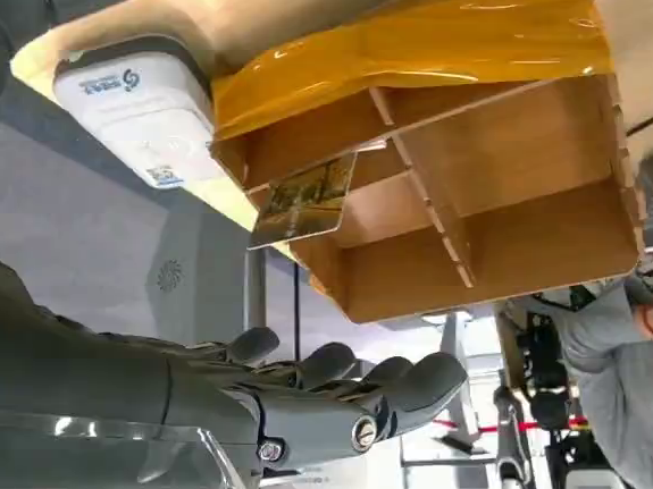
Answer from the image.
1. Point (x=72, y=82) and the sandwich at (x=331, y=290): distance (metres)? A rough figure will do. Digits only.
No sandwich visible
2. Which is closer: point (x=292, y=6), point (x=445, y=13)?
point (x=445, y=13)
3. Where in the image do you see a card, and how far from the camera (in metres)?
(x=304, y=199), 0.26 metres
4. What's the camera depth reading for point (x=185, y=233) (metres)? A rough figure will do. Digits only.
1.35
